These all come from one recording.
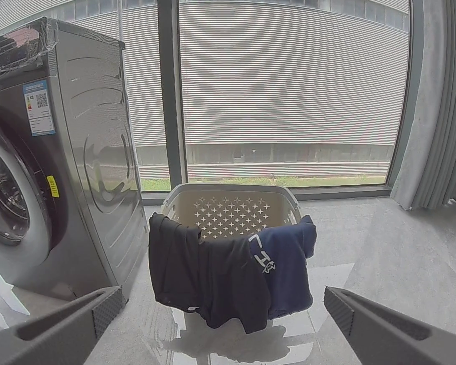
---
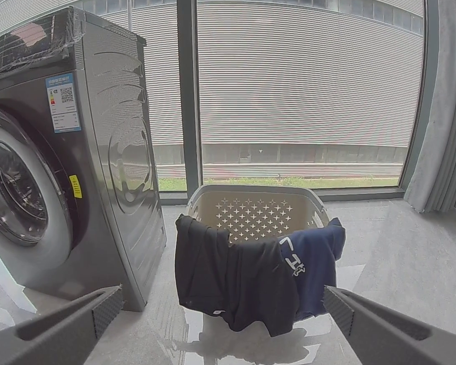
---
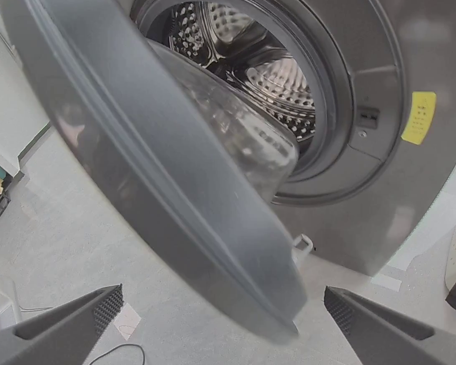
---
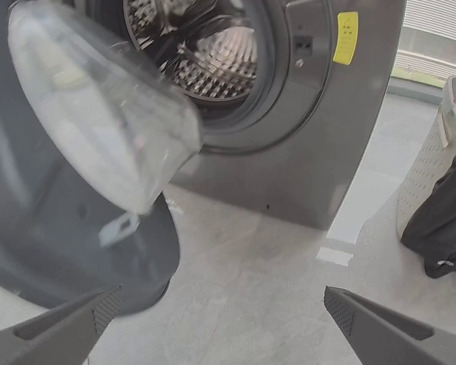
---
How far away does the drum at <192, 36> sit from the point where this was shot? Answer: Roughly 55.2cm.
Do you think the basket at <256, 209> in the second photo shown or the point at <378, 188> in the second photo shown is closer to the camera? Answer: Closer: the basket at <256, 209> in the second photo shown
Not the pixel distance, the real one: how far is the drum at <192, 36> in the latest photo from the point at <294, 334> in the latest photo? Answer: My estimate is 82.4cm.
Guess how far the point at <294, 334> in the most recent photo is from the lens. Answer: Somewhere near 42.6cm.
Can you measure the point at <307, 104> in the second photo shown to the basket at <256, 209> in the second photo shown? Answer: ~73.7cm
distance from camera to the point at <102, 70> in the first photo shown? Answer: That's 50.6cm.
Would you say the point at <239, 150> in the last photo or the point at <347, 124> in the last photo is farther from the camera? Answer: It's the point at <239, 150> in the last photo.
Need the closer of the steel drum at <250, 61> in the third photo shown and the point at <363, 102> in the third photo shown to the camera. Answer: The point at <363, 102> in the third photo shown is closer.
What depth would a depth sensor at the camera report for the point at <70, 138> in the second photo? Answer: Looks like 36.1cm.
